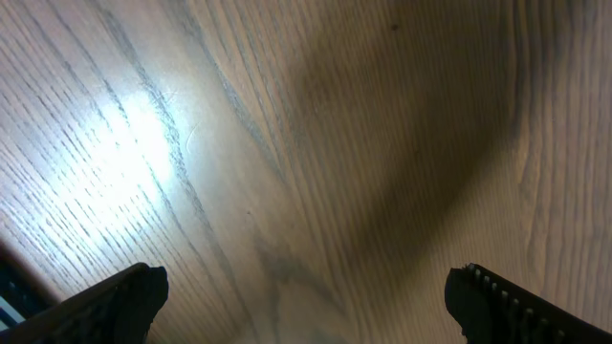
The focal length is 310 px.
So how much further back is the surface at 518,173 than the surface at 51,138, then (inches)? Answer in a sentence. Behind the surface at 51,138, at a greater camera distance, sits the surface at 518,173, by 2.4 inches.
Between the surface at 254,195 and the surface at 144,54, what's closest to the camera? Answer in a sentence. The nearer to the camera, of the surface at 254,195 and the surface at 144,54, is the surface at 144,54.
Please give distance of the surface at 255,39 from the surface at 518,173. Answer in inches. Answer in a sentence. The segment joining the surface at 255,39 and the surface at 518,173 has a length of 9.3 inches.
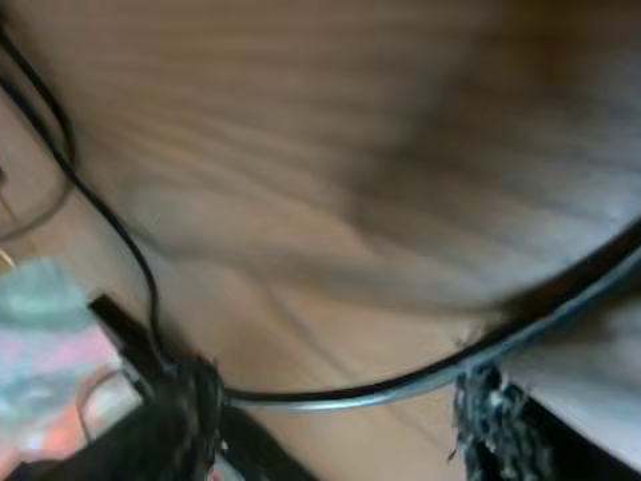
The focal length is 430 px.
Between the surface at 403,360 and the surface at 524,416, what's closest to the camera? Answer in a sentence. The nearer to the camera, of the surface at 403,360 and the surface at 524,416, is the surface at 524,416.
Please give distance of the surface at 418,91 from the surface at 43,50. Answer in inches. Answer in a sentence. The segment joining the surface at 418,91 and the surface at 43,50 has a length of 7.6 inches.
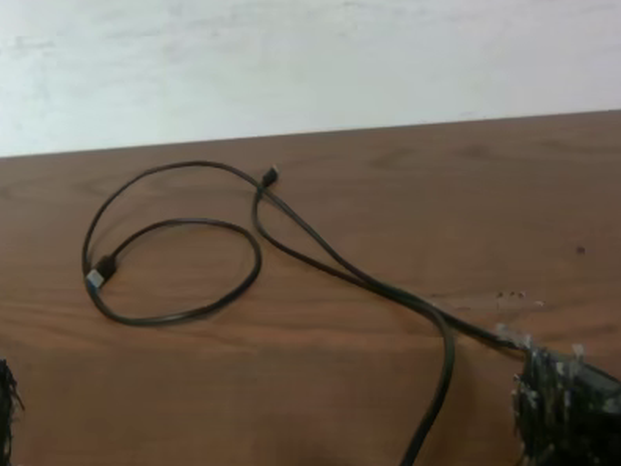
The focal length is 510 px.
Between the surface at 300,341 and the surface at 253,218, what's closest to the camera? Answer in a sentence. The nearer to the camera, of the surface at 300,341 and the surface at 253,218, is the surface at 300,341.
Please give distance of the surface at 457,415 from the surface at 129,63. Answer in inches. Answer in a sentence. The segment joining the surface at 457,415 and the surface at 129,63 has a length of 19.5 inches.
